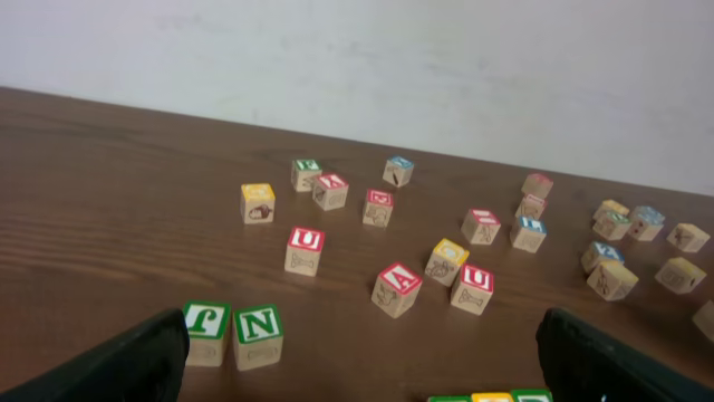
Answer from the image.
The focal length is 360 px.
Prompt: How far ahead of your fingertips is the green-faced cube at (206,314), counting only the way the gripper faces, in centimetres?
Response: 11.4 cm

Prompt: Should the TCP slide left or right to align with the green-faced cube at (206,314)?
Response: left

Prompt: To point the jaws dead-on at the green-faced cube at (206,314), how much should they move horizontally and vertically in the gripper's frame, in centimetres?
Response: left: 10.2 cm and down: 10.3 cm

